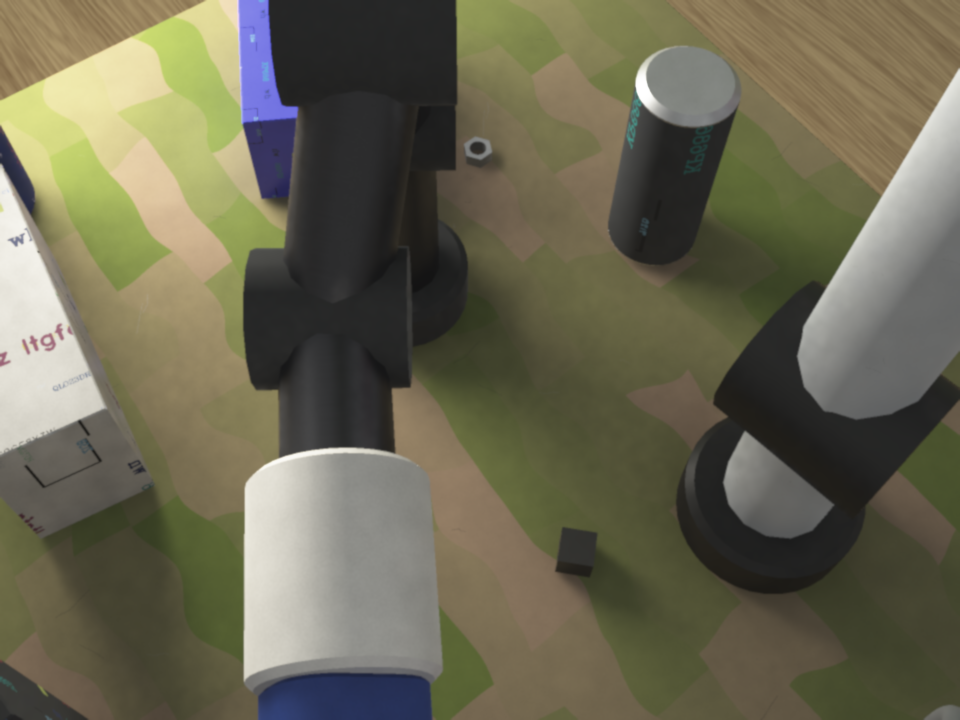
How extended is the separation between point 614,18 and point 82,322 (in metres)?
0.400

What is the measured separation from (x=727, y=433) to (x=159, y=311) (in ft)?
1.073

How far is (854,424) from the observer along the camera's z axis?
1.470 feet

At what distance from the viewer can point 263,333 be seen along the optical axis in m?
0.436

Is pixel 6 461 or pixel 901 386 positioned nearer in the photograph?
pixel 901 386

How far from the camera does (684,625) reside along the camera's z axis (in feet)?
1.887

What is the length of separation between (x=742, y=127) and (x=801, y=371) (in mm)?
314

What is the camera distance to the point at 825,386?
1.462 ft

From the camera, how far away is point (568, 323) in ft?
2.158

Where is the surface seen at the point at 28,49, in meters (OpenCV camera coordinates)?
(-0.704, -0.484, 1.775)

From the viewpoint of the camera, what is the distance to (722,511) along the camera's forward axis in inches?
22.33

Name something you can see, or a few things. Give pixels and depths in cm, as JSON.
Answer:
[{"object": "can", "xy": [671, 152], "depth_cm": 58.1}, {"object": "nut", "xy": [474, 146], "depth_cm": 71.2}]

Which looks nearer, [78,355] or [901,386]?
[901,386]

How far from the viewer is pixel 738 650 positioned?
570mm

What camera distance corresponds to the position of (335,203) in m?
0.418

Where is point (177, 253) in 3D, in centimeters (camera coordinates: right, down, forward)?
(-18.0, -6.3, 67.6)

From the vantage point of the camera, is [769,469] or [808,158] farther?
[808,158]

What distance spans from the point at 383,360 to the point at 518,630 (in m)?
0.197
